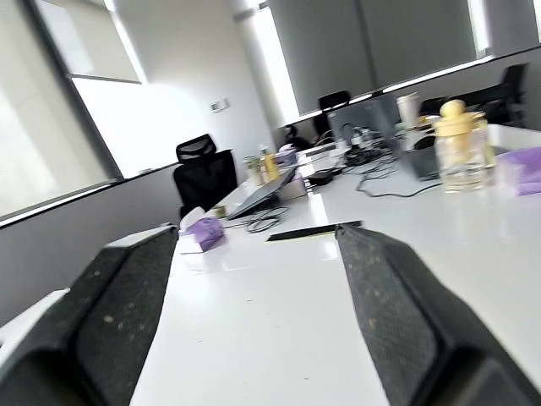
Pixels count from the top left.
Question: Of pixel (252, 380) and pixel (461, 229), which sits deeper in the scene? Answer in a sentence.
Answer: Of pixel (252, 380) and pixel (461, 229), the more remote from the camera is pixel (461, 229).

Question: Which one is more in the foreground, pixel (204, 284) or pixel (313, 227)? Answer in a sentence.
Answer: Of pixel (204, 284) and pixel (313, 227), the shallower in depth is pixel (204, 284).

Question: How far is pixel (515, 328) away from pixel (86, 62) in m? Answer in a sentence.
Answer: The direct distance between pixel (515, 328) and pixel (86, 62) works out to 2.448 meters.

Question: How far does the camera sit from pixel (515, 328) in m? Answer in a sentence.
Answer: Measured from the camera, pixel (515, 328) is 0.245 meters away.

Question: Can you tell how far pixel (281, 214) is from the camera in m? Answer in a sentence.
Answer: The estimated depth of pixel (281, 214) from the camera is 0.775 meters.

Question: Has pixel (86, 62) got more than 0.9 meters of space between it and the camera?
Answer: yes

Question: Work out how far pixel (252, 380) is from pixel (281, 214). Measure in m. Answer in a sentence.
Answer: The distance separating pixel (252, 380) and pixel (281, 214) is roughly 0.530 meters.

